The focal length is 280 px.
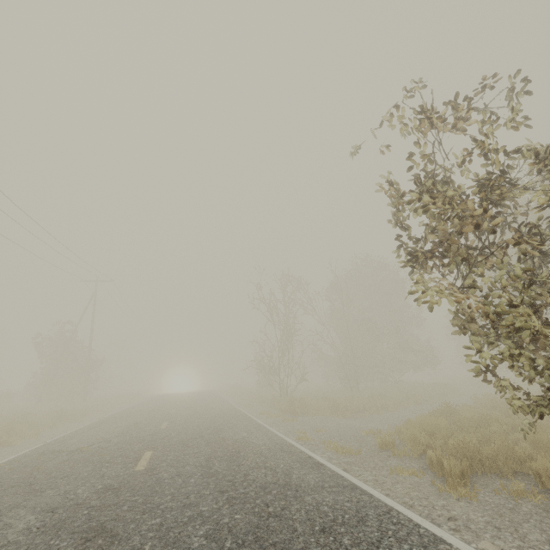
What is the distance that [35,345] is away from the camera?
2505 centimetres

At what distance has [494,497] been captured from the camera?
4195 mm

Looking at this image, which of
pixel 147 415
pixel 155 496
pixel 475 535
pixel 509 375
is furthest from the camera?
pixel 509 375

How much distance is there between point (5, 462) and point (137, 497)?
5.56 meters

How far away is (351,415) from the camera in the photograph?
44.9 ft

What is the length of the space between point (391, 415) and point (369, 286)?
57.9 ft

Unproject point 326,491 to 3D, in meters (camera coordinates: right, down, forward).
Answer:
(0.79, 3.30, 4.20)

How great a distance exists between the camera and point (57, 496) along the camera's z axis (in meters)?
4.33

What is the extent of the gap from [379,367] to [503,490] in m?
23.6

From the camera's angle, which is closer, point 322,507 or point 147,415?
point 322,507

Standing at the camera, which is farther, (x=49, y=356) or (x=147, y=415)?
(x=49, y=356)

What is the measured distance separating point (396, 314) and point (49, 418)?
2924cm

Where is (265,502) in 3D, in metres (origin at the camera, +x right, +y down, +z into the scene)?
(-0.14, 3.17, 3.83)

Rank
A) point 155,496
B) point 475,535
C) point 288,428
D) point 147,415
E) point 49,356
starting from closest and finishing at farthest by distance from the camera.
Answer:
point 475,535 < point 155,496 < point 288,428 < point 147,415 < point 49,356

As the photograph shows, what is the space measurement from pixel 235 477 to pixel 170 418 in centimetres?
900

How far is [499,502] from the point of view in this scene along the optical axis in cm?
403

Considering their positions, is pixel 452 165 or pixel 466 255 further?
pixel 452 165

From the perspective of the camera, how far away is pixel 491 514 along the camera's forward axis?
3.72 m

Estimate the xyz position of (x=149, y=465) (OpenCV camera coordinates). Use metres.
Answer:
(-2.58, 3.90, 5.63)

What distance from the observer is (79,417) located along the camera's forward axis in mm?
16203

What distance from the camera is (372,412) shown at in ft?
45.2
